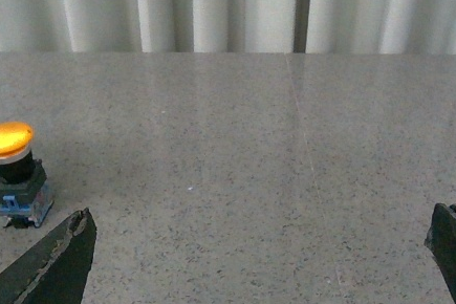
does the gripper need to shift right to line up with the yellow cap no
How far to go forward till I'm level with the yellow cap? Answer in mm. Something like 172 millimetres.
